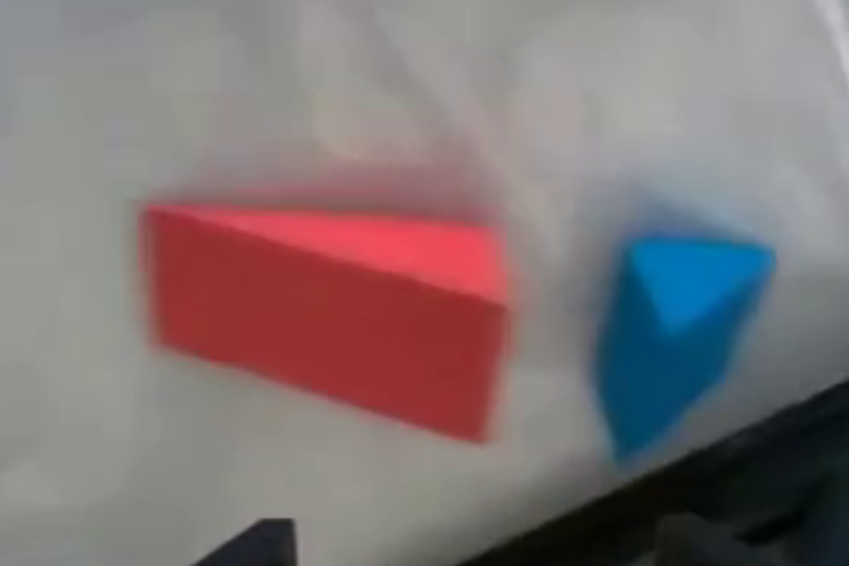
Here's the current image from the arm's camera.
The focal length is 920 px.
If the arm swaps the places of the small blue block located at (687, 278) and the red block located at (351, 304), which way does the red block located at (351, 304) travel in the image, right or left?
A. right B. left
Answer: A.
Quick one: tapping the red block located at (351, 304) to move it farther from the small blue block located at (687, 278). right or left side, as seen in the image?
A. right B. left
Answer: A.
